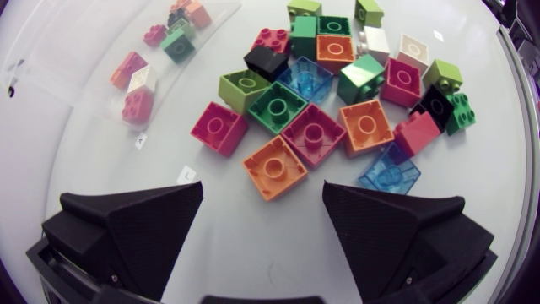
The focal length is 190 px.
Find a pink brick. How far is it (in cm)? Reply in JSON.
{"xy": [220, 127], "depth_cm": 14.9}
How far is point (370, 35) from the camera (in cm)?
12.5
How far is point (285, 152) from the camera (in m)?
0.127
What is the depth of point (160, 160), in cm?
17.1
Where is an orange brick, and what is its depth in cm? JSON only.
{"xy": [363, 116], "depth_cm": 11.5}
